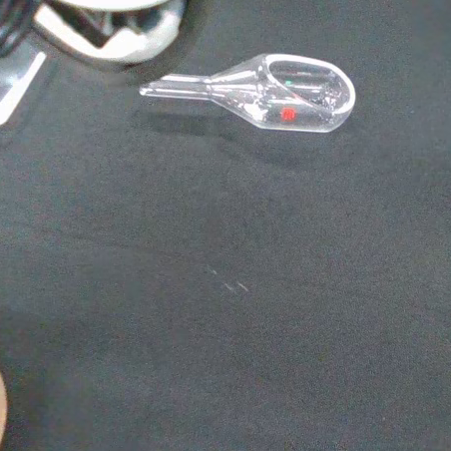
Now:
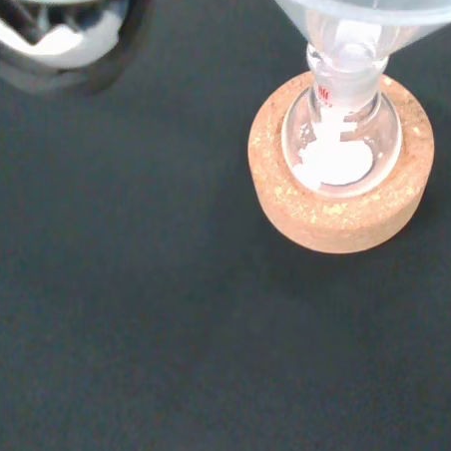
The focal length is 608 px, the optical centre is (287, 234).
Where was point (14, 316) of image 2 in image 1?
out of view
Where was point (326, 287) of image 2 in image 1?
out of view
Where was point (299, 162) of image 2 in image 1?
out of view
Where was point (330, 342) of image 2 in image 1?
out of view
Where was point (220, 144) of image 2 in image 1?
out of view
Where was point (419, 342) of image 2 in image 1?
out of view
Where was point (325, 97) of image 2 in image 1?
out of view
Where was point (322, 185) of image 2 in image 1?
out of view
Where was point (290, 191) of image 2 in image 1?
out of view
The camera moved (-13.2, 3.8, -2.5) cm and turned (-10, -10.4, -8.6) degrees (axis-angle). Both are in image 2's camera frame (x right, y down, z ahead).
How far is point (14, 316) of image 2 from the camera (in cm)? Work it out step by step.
In image 1: out of view, so can't triangulate
Depth by eye ≈ 27.3 cm
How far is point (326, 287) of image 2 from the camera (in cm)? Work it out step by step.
In image 1: out of view, so can't triangulate
Depth by eye ≈ 26.9 cm
